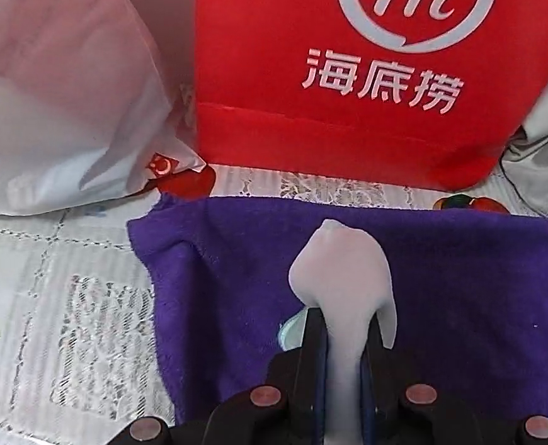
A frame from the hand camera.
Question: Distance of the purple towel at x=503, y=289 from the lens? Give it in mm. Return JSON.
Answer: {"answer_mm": 234}

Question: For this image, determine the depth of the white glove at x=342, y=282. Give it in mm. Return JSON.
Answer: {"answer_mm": 119}

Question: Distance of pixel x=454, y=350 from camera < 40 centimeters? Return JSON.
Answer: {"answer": true}

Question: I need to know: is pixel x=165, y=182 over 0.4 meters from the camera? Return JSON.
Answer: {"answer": false}

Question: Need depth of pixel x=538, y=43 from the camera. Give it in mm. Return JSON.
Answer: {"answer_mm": 174}

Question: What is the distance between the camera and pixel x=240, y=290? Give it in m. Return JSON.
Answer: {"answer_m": 0.212}

